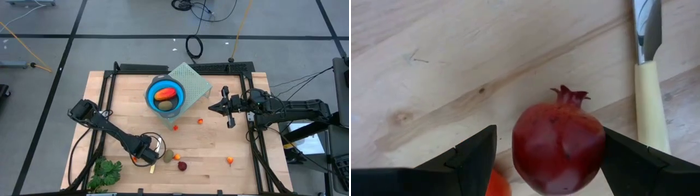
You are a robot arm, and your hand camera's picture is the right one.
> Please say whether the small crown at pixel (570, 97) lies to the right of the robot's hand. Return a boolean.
True
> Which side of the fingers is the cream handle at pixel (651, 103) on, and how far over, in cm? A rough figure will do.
right by 6
